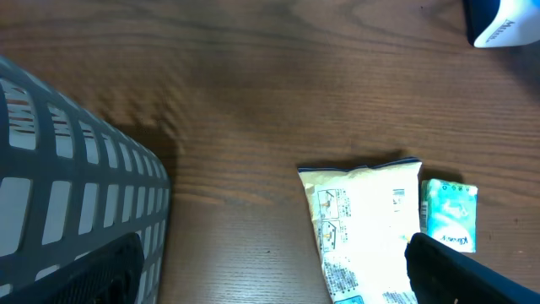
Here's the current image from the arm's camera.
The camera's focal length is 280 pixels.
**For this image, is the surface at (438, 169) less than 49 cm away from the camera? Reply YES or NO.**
YES

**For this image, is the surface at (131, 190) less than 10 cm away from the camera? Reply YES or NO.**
NO

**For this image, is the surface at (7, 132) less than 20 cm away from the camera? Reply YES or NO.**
YES

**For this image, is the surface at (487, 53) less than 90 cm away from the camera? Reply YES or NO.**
YES

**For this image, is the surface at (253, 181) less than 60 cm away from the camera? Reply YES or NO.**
YES

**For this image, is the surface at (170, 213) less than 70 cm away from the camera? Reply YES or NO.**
YES

